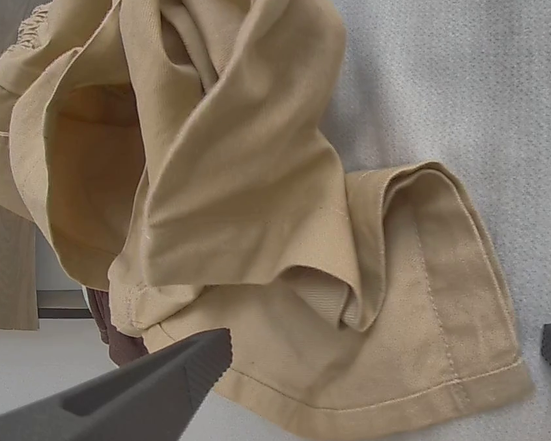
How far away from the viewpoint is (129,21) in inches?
4.13

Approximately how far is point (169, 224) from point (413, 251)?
7.0cm

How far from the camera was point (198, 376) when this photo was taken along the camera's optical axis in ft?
0.300

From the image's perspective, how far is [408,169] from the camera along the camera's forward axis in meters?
0.091

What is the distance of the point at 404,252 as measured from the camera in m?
0.099

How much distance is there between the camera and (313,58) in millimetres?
84

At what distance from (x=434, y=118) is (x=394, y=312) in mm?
63

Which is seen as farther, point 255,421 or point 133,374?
point 255,421

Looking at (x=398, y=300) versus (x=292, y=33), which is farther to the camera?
(x=398, y=300)

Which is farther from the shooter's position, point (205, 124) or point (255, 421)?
point (255, 421)

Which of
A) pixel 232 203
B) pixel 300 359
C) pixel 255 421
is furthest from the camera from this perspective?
pixel 255 421

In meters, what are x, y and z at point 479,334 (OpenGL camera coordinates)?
(0.054, -0.034, -0.081)

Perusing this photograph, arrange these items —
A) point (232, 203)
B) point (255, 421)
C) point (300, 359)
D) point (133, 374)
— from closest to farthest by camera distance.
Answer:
point (133, 374) → point (232, 203) → point (300, 359) → point (255, 421)

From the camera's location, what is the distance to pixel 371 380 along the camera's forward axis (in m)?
0.106

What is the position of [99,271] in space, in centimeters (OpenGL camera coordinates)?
(-10.4, -3.1, -20.0)

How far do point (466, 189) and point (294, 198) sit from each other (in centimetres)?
5.1

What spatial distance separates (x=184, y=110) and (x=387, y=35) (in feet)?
0.253

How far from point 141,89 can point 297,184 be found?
0.059 meters

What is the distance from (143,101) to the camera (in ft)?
0.350

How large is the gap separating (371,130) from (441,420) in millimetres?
97

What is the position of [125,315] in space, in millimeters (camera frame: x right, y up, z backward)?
(-75, -47, -169)

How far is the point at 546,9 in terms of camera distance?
2.44 inches

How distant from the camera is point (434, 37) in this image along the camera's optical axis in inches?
3.66
